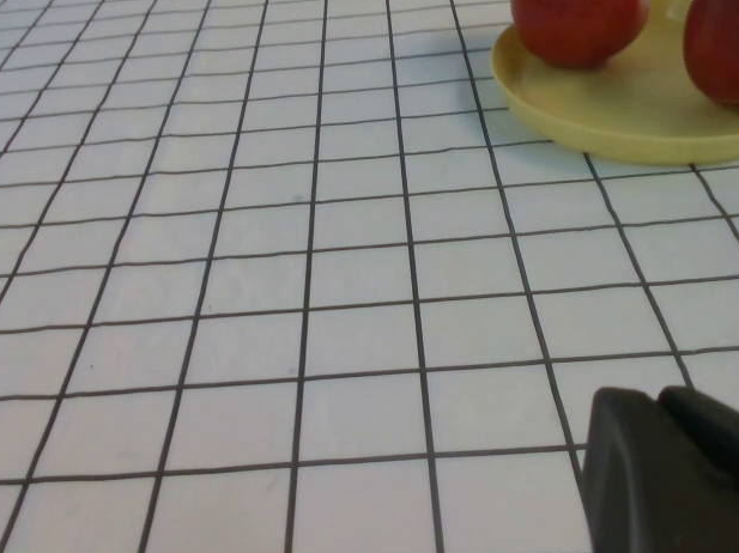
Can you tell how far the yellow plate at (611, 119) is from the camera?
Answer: around 401mm
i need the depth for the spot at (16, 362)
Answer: around 312mm
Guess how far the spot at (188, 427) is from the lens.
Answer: around 275mm
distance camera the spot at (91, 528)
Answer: around 247mm
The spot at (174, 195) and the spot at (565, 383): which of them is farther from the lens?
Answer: the spot at (174, 195)
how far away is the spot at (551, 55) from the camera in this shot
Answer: around 421mm
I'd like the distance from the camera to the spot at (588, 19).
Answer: around 398mm
